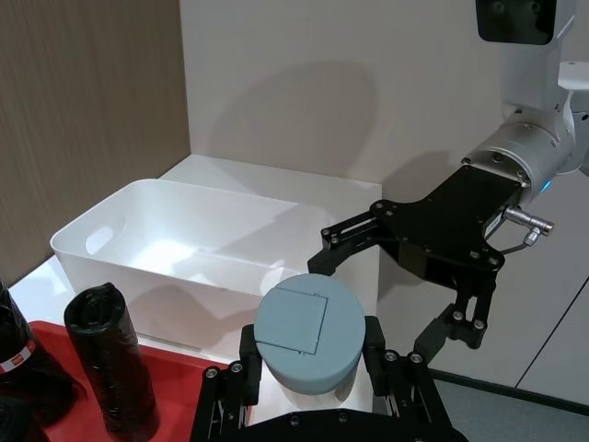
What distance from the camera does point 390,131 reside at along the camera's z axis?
79.3 centimetres

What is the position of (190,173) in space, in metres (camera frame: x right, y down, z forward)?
(-0.242, -0.096, 0.829)

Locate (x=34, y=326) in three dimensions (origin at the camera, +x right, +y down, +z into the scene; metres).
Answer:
(-0.256, 0.109, 0.352)

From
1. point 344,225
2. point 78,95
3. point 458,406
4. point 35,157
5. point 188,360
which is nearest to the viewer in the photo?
point 344,225

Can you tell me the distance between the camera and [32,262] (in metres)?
0.524

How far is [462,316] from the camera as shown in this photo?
176 millimetres

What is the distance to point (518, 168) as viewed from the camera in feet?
0.824

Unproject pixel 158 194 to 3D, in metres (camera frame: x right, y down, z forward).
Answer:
(-0.210, -0.032, 0.554)

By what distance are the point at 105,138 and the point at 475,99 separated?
2.336ft

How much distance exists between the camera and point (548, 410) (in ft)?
3.610

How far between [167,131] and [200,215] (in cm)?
34.9

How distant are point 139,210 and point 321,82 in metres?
0.464

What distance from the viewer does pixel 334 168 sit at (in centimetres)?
86.1

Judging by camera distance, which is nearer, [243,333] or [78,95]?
[243,333]

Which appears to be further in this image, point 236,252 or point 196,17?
point 196,17

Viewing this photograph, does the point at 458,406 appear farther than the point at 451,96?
Yes

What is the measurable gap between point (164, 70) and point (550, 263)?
1.008 meters

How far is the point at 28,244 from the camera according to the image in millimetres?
512

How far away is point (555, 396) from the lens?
1.076 meters

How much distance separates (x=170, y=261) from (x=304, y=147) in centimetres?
42.9

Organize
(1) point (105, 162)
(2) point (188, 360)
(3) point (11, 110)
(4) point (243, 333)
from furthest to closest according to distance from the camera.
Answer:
(1) point (105, 162) → (3) point (11, 110) → (2) point (188, 360) → (4) point (243, 333)

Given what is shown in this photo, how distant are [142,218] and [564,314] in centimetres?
105.0

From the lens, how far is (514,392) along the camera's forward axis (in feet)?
3.598
